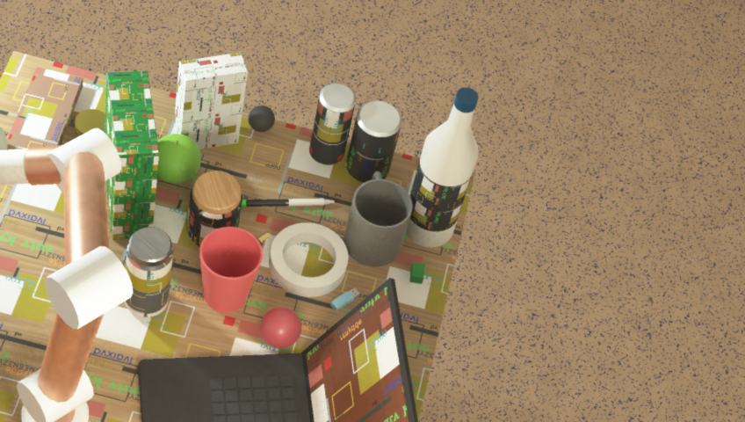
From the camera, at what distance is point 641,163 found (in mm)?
3870

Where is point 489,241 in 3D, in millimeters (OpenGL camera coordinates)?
(249, -64, -3682)

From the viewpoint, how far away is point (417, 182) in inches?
95.89

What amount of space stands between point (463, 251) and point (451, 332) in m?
0.21

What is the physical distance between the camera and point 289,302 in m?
2.43

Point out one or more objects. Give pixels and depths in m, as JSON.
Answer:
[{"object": "can", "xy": [373, 141], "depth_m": 2.483}, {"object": "plug", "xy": [344, 299], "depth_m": 2.434}]

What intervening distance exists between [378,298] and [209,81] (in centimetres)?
42.0

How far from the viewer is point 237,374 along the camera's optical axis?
233.7cm

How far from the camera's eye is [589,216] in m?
3.76

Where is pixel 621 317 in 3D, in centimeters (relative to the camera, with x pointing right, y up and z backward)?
(51.9, -22.2, -361.8)

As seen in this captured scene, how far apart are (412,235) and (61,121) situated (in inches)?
21.15

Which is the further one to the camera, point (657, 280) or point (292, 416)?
point (657, 280)

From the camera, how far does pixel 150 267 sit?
2.28 metres

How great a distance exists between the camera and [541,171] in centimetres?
381.3

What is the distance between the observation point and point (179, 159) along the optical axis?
8.105ft

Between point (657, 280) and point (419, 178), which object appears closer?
point (419, 178)

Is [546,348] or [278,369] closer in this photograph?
[278,369]

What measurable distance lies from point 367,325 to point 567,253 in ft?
4.91
